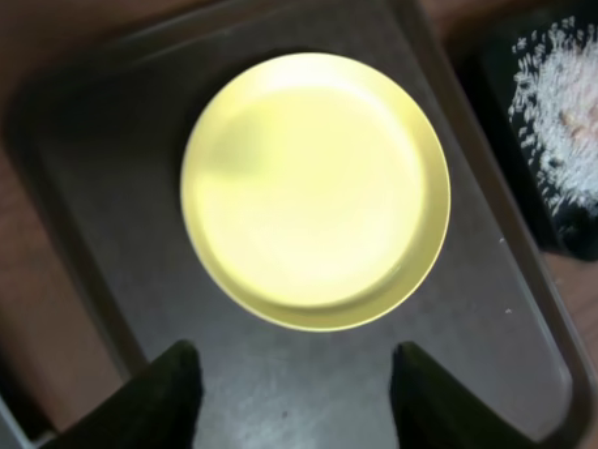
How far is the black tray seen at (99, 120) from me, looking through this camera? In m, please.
0.275 meters
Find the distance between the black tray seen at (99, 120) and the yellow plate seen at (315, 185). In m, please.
0.150 meters
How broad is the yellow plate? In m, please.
0.189 meters
